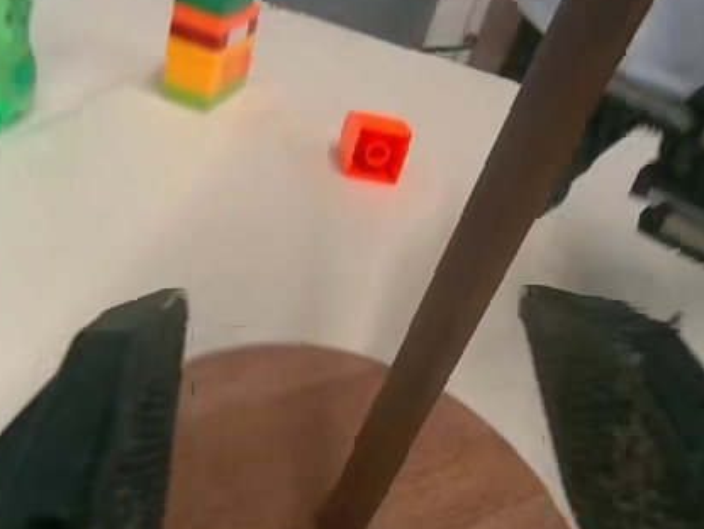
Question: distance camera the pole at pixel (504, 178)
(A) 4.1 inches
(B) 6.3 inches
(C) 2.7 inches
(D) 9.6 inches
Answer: A

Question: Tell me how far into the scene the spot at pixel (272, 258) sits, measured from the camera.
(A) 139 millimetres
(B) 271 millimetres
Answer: B

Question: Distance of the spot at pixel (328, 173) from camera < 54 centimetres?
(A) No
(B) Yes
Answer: B

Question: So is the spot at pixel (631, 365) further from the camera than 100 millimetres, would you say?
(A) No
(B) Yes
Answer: A

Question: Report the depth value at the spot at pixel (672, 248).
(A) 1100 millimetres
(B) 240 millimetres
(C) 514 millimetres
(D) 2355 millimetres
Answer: B

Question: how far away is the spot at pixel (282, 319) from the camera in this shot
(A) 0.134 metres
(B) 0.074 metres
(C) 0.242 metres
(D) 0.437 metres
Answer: C

